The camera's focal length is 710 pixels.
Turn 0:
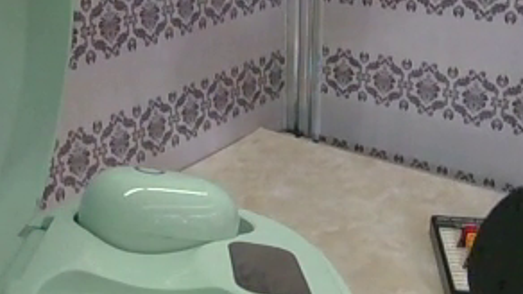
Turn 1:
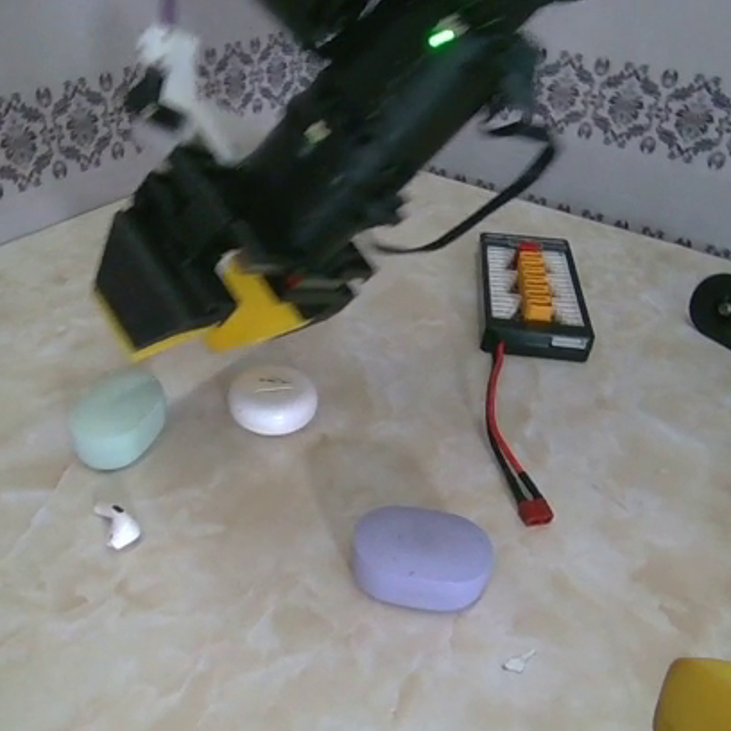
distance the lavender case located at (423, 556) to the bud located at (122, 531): 13.5 centimetres
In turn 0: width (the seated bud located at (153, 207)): 1.1 centimetres
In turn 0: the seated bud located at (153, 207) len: 2.1 centimetres
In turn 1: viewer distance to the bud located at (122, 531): 32.1 centimetres
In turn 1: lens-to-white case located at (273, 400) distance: 37.9 centimetres
